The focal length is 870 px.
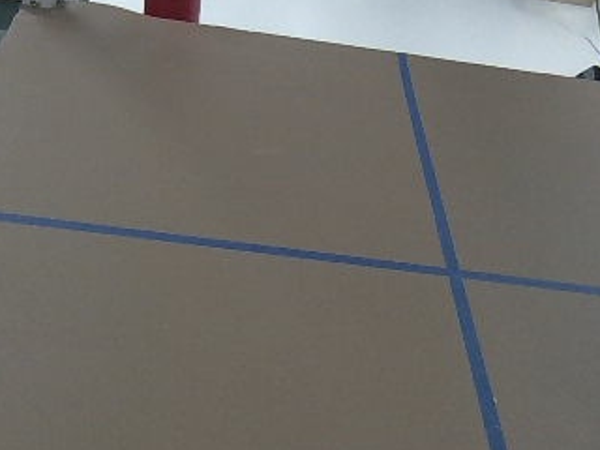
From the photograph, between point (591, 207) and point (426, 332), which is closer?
point (426, 332)

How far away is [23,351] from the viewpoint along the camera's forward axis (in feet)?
1.66

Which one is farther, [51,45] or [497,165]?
[51,45]

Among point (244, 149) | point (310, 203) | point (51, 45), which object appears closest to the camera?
point (310, 203)

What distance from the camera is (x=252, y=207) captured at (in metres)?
0.67

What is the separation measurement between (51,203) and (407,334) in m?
0.27

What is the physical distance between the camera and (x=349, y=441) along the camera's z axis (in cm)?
48.9

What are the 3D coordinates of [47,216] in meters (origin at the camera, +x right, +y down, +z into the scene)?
(-0.179, -0.006, 0.618)

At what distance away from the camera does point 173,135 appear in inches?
28.98

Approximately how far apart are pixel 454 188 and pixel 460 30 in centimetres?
68.4

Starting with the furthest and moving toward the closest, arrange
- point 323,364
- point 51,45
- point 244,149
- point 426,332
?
point 51,45, point 244,149, point 426,332, point 323,364

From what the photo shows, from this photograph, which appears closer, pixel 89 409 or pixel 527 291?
pixel 89 409

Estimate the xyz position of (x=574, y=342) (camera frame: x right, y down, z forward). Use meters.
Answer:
(0.187, 0.080, 0.593)

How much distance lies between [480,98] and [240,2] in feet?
1.76

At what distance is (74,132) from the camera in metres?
0.72

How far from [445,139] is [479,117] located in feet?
0.22

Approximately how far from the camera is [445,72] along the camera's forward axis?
0.93m

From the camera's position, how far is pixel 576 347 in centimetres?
58.9

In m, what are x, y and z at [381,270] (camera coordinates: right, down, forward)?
(0.059, 0.033, 0.625)

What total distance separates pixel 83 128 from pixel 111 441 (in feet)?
1.10

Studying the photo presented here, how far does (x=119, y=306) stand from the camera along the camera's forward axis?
0.55 metres

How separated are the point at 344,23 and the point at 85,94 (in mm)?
623

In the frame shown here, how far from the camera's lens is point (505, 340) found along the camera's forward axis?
0.58 m
